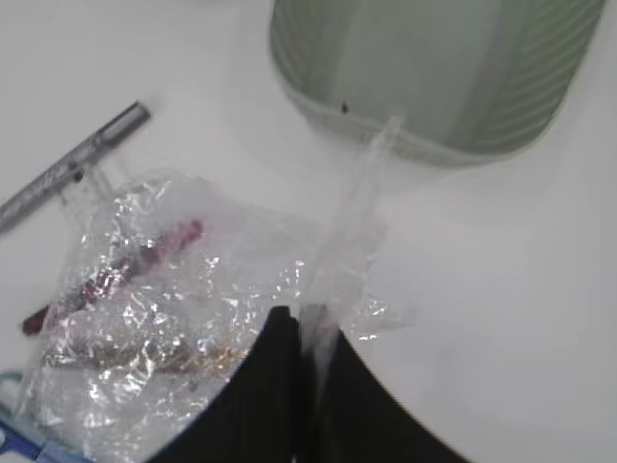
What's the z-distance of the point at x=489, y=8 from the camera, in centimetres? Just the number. 34.1
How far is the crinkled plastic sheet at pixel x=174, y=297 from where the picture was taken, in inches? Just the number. 13.6
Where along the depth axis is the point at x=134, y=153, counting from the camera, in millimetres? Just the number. 348
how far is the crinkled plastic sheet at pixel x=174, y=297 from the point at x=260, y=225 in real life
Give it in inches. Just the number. 2.9
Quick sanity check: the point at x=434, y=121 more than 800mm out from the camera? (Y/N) N
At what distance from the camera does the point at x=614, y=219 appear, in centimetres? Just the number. 33.7
